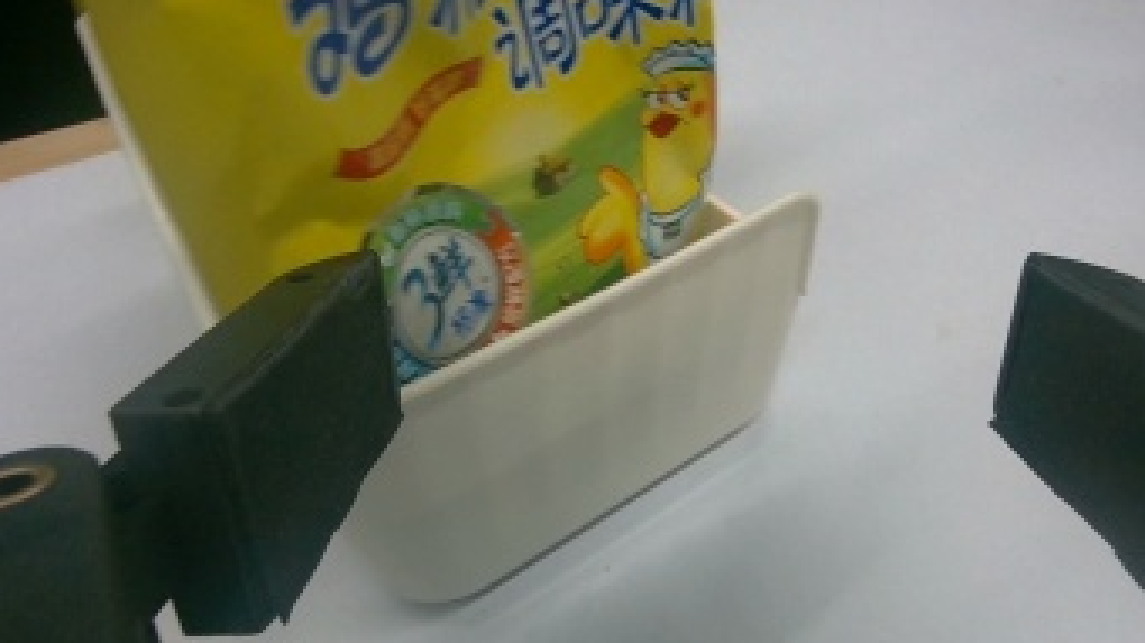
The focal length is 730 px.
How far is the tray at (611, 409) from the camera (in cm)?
17.7
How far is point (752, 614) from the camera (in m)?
0.183
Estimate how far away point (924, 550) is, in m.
0.197
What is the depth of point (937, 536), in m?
0.200
